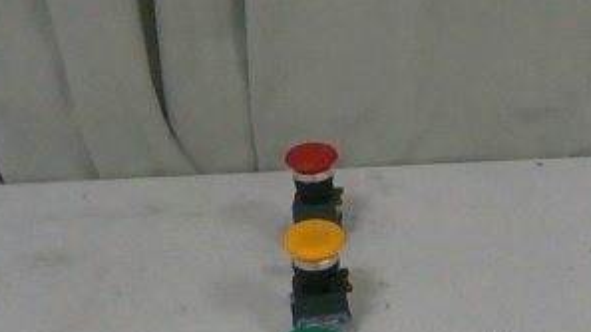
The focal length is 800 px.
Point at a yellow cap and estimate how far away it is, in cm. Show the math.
Location: (313, 241)
Opposite edges: (285, 240), (343, 240)
Span in the image = 343 - 285 = 58 px
True span ~ 3.5 cm
Distance from the camera = focal length * true span / span in the image = 800 * 3.5 / 58 = 48.3 cm
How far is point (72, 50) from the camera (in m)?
0.615
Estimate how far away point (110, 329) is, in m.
0.530
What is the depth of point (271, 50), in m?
0.628
